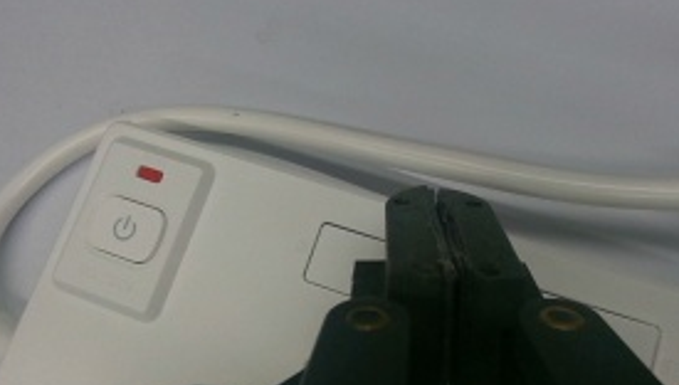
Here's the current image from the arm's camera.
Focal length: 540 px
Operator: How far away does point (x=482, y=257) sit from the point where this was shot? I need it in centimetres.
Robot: 7.6
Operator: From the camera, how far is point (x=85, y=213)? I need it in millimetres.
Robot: 132
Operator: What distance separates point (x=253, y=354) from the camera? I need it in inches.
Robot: 4.6
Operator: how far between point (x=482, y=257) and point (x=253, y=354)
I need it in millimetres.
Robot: 62
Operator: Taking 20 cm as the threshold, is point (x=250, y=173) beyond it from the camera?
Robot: no
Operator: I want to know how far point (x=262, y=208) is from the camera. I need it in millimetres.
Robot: 125
